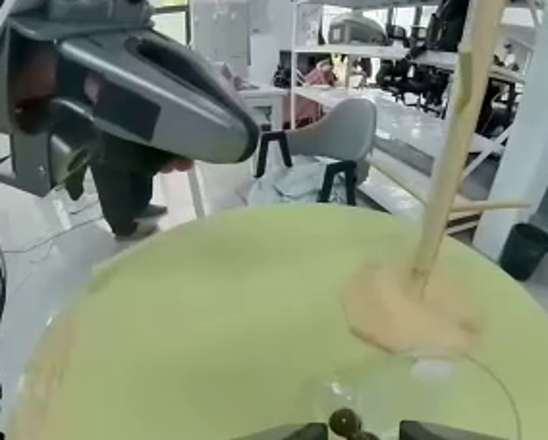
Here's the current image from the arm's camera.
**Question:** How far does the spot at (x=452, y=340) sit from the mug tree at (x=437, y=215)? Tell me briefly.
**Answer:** Estimated: 132 millimeters.

